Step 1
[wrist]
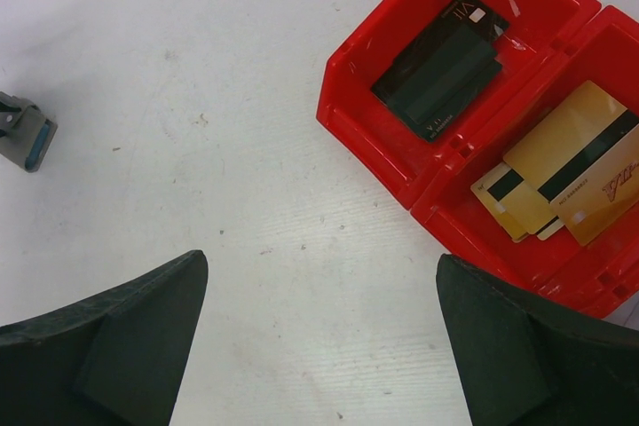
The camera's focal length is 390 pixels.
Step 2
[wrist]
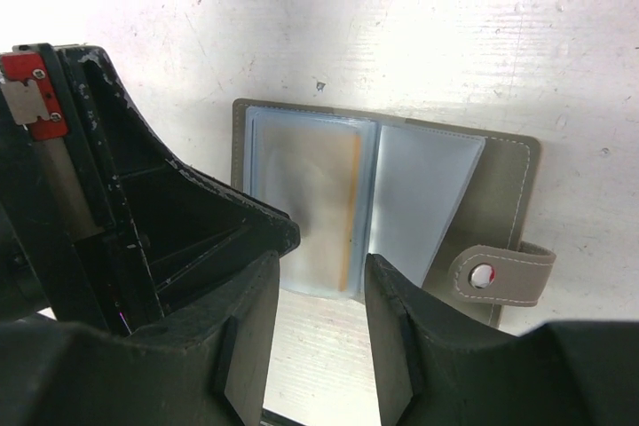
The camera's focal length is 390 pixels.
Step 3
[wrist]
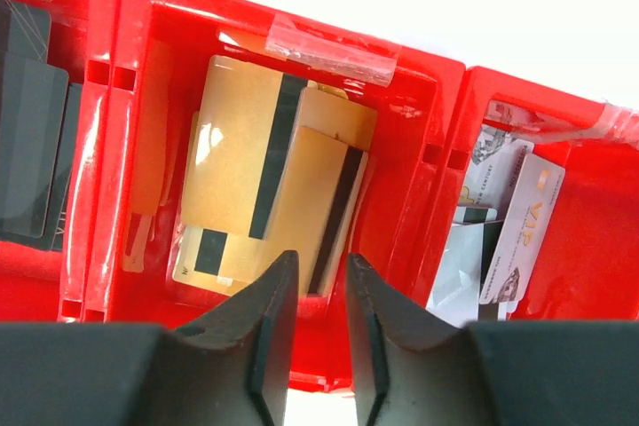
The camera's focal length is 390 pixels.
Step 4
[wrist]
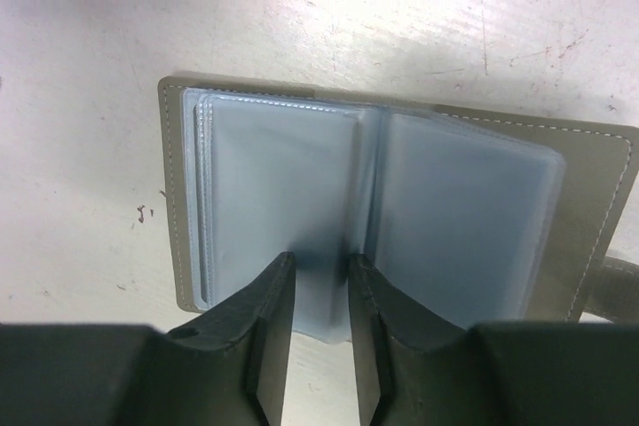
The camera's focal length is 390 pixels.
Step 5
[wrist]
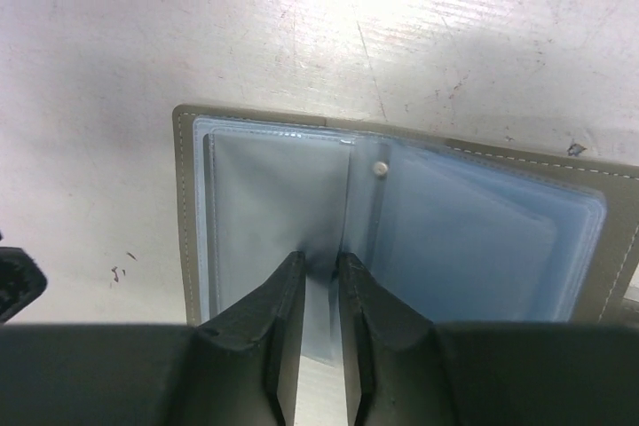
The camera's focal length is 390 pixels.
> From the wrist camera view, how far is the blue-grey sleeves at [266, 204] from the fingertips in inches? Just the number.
1.2
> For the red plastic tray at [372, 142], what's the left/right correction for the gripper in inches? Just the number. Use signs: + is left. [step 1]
-1.6
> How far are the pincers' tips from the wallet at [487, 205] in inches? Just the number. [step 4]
2.5
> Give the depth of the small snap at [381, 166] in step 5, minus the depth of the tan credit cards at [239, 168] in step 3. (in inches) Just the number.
-2.4
